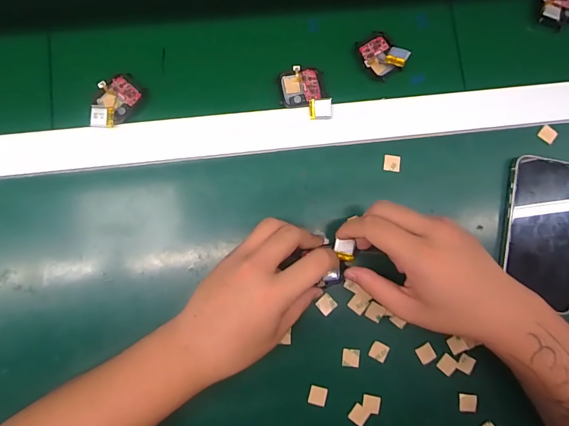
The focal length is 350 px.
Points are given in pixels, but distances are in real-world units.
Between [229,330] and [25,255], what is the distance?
220 millimetres

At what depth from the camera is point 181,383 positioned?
0.853 ft

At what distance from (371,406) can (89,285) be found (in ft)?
0.926

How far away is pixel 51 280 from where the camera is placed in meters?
0.322

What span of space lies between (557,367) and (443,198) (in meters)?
0.160

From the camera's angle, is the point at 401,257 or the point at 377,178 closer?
the point at 401,257

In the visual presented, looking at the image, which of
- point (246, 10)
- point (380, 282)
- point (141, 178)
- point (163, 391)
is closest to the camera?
point (163, 391)

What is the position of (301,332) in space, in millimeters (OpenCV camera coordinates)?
(15, 112, 330)

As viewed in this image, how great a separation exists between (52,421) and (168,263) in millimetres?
139

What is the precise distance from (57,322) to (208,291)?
15.7 cm

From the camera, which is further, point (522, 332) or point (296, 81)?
point (296, 81)

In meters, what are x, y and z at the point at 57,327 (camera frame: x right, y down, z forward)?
(-0.206, 0.104, 0.320)

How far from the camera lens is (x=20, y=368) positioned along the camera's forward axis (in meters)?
0.314

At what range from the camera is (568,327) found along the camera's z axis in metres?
0.277

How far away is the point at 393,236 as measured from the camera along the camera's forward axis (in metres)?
0.264

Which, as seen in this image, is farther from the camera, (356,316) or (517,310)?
(356,316)

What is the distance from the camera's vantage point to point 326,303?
1.087 ft

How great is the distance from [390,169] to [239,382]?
0.245 m

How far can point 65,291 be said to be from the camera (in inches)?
12.69

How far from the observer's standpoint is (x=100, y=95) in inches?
13.10

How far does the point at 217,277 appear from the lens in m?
0.277

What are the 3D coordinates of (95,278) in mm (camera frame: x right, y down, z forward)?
(-173, 60, 323)

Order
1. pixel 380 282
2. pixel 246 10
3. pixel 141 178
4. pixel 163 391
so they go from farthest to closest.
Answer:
pixel 246 10
pixel 141 178
pixel 380 282
pixel 163 391
